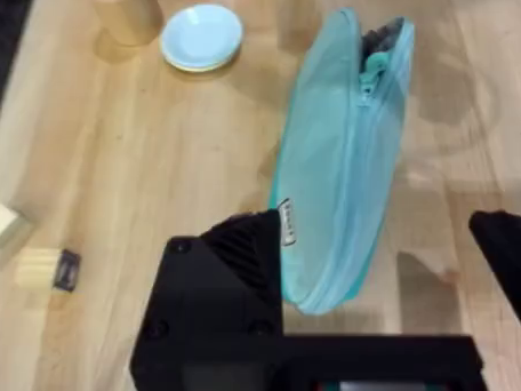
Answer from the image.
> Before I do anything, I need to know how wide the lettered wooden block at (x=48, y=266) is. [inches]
1.1 inches
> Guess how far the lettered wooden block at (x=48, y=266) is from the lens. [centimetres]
30.5 centimetres
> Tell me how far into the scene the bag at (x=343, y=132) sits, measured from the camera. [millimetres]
270 millimetres
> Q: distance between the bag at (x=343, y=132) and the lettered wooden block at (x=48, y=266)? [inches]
9.2 inches
